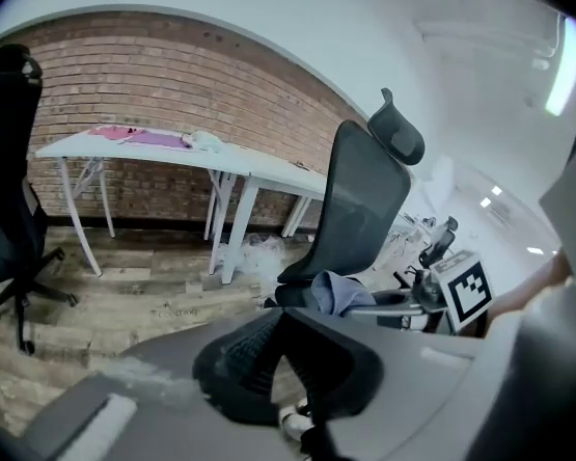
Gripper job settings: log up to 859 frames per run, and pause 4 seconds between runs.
Prompt: What's nearer the camera in this picture, the spot at (279, 158) or the chair at (357, 209)?
Response: Checking the spot at (279, 158) against the chair at (357, 209), the one with less depth is the chair at (357, 209).

Prompt: Which one is more in the foreground, the table at (149, 151) or the cloth at (340, 292)?
Response: In this photo, of the table at (149, 151) and the cloth at (340, 292), the one closer to the camera is the cloth.

Prompt: hey which is further back, the spot at (249, 274) or the spot at (310, 156)
Response: Between the spot at (249, 274) and the spot at (310, 156), the object deeper in the scene is the spot at (310, 156).

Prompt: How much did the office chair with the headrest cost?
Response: I can't tell its price from a photo.

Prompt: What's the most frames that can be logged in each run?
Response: 859 frames

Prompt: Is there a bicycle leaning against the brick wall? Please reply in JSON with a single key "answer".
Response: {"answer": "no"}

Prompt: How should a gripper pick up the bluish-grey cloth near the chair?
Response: Pinch a fold and lift gently

Prompt: How much is the distance from the table at (149, 151) to the spot at (230, 211)? No need to be exact.
Response: The distance separating the table at (149, 151) and the spot at (230, 211) is roughly 90 cm.

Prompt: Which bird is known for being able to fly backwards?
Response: The hummingbird

